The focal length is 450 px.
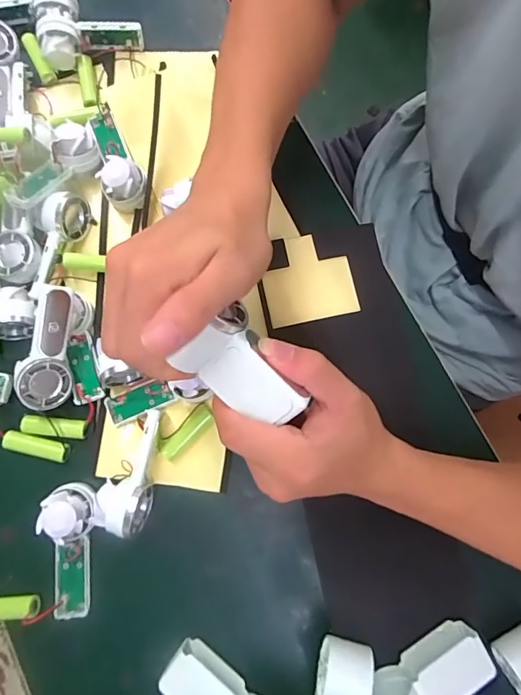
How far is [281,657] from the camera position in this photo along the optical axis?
0.348m

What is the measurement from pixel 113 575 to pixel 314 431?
0.711 feet

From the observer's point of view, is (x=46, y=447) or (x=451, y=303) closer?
(x=46, y=447)

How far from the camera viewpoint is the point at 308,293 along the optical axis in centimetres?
38.2

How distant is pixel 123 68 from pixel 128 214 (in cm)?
12.9

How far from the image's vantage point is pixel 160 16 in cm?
42.4

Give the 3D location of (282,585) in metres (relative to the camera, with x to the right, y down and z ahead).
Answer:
(0.017, 0.184, 0.356)

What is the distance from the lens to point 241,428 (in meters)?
0.254

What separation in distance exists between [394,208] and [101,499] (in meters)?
0.398

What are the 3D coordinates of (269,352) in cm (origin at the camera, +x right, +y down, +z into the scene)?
(0.5, 0.3, 24.8)

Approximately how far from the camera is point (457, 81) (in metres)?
0.286

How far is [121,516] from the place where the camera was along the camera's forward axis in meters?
0.323

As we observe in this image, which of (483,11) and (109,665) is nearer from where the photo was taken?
(483,11)

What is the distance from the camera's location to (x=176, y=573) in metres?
0.358

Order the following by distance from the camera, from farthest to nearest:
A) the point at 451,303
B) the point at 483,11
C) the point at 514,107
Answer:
the point at 451,303, the point at 514,107, the point at 483,11

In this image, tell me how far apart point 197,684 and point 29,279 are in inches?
12.86

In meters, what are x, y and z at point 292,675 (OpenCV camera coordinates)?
(0.023, 0.244, 0.344)

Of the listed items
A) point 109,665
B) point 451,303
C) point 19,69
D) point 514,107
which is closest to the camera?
point 514,107

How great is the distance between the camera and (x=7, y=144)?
13.56 inches

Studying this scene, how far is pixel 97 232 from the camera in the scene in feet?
1.289

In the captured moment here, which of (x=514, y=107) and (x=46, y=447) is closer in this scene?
(x=514, y=107)

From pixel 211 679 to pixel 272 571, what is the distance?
81 millimetres

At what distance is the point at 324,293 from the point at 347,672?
0.275 metres
